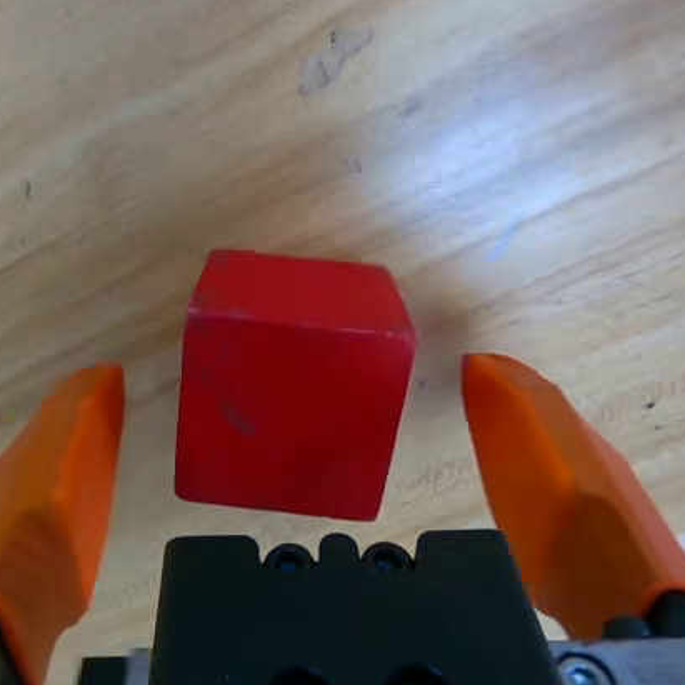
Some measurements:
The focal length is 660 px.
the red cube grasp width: 39 mm
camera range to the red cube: 115 mm
